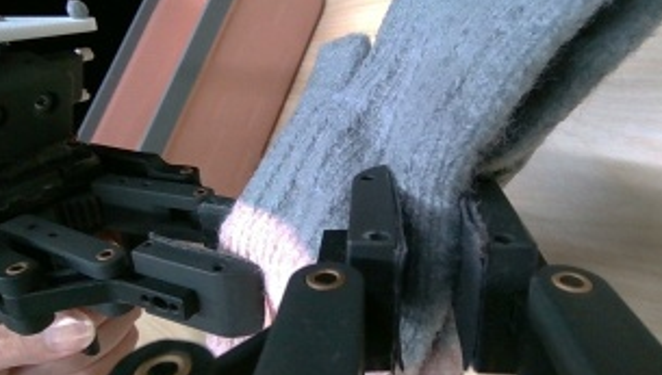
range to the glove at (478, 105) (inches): 3.4
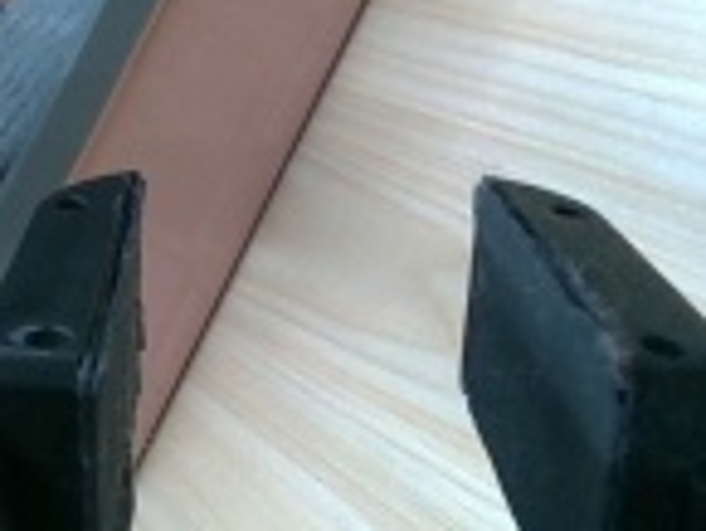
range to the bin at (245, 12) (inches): 11.8
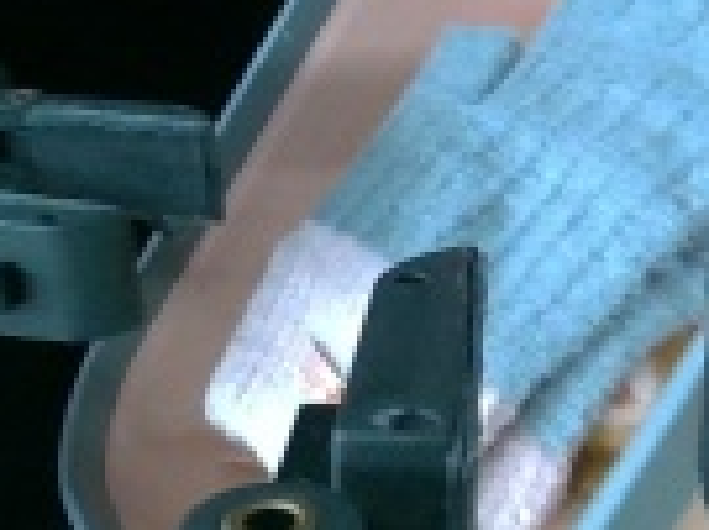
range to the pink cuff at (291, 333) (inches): 10.1
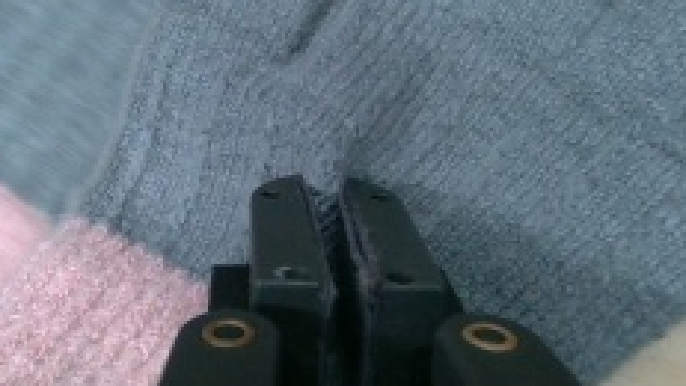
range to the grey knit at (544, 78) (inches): 4.3
